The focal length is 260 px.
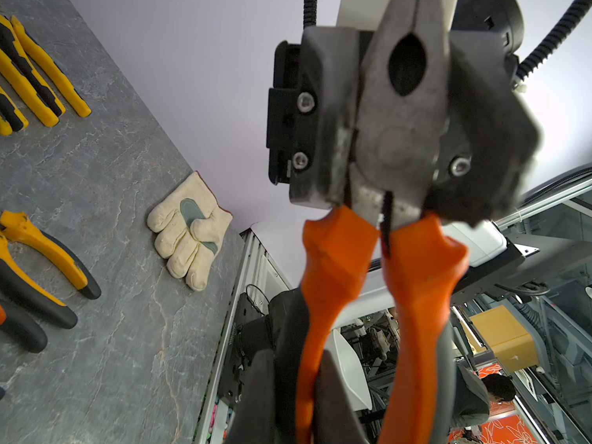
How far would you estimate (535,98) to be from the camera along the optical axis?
0.564m

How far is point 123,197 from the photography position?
0.368 metres

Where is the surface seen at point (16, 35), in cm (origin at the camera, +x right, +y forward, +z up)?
(-33.8, 30.0, 21.1)

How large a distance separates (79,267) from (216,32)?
1.491ft

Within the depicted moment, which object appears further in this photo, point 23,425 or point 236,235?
point 236,235

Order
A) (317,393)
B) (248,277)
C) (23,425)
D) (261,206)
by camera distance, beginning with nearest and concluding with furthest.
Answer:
(317,393) → (23,425) → (248,277) → (261,206)

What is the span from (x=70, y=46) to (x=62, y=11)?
76mm

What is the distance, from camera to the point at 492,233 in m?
0.323

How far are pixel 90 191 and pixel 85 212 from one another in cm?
3.3

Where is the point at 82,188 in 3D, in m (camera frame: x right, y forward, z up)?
(-0.264, 0.316, 0.040)

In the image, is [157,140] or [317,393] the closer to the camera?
[317,393]

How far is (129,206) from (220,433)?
0.317m

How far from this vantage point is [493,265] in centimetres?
35.3

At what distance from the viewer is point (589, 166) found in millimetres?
642

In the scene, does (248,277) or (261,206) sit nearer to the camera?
(248,277)

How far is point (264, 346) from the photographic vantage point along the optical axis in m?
0.432

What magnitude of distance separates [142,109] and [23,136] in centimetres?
25.9

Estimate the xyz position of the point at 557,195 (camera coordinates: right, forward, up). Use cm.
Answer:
(62.3, 65.6, 6.1)

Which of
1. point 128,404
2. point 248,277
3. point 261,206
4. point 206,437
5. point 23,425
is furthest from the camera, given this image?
point 261,206

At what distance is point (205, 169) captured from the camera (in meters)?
0.618

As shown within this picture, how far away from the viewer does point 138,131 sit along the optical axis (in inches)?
18.16

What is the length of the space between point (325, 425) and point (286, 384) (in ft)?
0.056

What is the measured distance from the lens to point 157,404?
29.2cm
